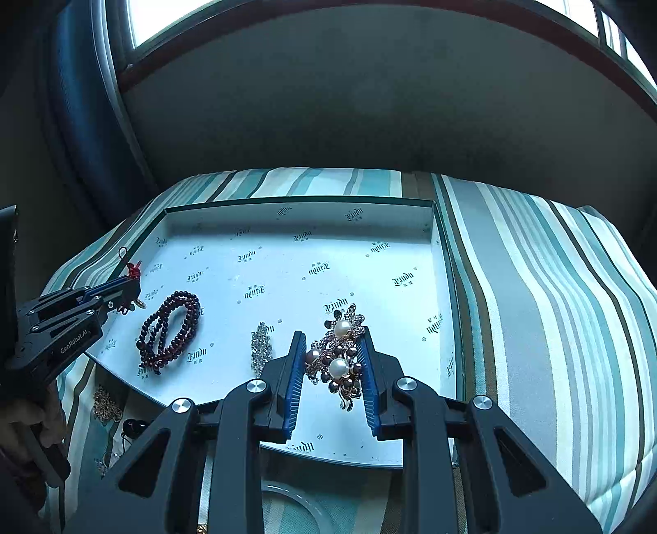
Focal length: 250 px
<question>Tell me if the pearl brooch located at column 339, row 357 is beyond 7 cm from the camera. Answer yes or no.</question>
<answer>Yes</answer>
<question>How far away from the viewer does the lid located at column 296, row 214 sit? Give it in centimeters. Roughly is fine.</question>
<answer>Approx. 25 cm</answer>
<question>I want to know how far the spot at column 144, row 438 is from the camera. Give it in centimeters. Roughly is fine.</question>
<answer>Approx. 5 cm</answer>
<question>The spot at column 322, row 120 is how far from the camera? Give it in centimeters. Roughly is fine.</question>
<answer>Approx. 52 cm</answer>
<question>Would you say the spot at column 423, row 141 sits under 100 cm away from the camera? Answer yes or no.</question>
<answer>Yes</answer>
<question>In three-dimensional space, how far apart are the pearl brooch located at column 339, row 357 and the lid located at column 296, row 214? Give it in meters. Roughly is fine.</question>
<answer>Approx. 0.18 m</answer>
